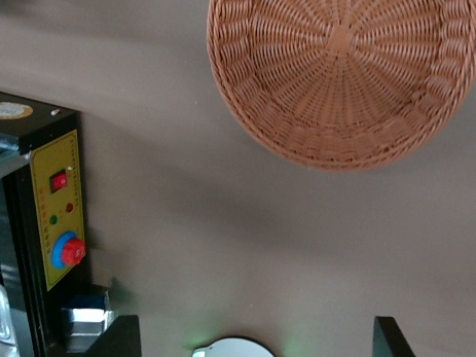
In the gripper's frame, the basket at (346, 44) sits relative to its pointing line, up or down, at 17.4 cm up.
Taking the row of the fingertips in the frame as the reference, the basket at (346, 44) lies above it.
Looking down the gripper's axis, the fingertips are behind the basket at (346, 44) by 33.2 cm.
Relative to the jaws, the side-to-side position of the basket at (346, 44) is 8.1 cm right.
